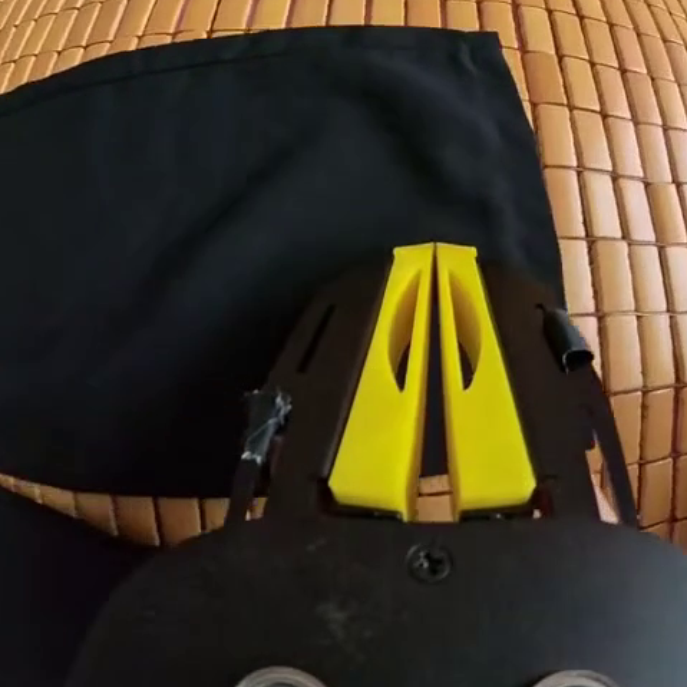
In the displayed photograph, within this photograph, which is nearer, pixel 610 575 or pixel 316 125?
pixel 610 575

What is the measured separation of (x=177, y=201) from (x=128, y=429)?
4.00 inches

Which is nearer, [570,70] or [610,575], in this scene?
[610,575]

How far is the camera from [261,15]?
0.18m

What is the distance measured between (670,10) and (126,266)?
1.278 feet

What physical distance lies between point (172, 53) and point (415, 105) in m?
0.13

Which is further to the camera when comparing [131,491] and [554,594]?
[131,491]

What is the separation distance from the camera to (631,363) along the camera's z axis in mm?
161

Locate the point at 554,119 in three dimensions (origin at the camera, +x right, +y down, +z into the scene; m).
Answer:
(0.106, -0.113, 0.164)

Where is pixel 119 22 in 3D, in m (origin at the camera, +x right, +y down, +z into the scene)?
(-0.155, -0.183, 0.182)

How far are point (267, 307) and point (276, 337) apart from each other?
0.01 metres

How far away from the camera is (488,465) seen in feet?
0.21

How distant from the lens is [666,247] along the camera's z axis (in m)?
0.16

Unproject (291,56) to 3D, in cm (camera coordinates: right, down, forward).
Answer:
(-3.2, -13.6, 16.4)

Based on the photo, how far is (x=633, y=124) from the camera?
0.526 feet

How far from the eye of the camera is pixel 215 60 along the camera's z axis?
16.5 cm

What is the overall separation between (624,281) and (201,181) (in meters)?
0.20

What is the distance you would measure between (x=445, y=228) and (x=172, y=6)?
0.21m

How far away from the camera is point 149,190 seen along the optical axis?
167 mm

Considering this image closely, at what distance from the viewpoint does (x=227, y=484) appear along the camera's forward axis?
6.74 inches

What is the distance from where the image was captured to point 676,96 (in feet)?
0.51
